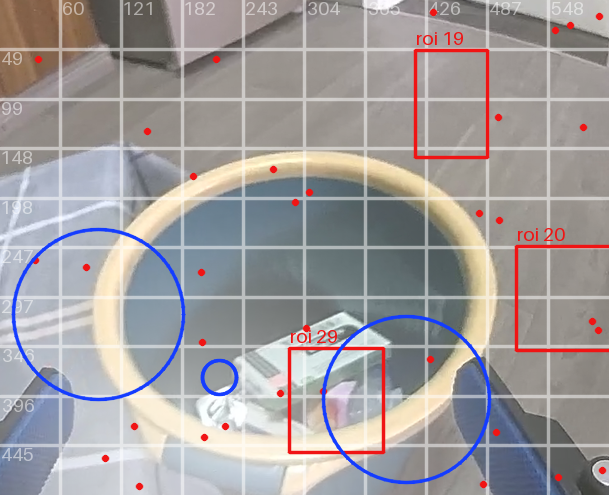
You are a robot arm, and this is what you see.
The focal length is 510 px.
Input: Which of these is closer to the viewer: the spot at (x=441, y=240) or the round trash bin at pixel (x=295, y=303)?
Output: the spot at (x=441, y=240)
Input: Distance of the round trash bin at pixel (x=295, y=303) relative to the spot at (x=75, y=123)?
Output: roughly 80.4 centimetres
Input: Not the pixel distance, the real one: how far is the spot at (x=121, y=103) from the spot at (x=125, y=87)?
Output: roughly 9.0 centimetres
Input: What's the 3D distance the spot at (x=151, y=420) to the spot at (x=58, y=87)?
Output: roughly 111.7 centimetres
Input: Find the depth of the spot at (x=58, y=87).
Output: roughly 110.4 centimetres
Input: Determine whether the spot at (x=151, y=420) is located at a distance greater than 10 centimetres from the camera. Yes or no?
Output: yes
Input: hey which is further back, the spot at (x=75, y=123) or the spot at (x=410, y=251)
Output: the spot at (x=75, y=123)
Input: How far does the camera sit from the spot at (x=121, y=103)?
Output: roughly 107.2 centimetres
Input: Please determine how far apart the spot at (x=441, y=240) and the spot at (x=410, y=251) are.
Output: roughly 4.7 centimetres
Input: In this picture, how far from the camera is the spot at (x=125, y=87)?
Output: roughly 113.5 centimetres
